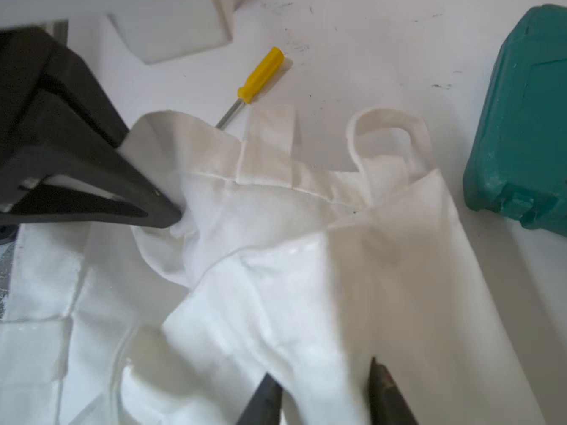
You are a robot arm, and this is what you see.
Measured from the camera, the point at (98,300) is 149 millimeters away.
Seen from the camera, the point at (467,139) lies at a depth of 269 millimeters.
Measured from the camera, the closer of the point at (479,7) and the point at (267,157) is the point at (267,157).
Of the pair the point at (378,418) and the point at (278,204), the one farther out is the point at (278,204).
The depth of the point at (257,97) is 333 millimeters.
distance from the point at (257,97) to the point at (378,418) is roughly 317 millimeters
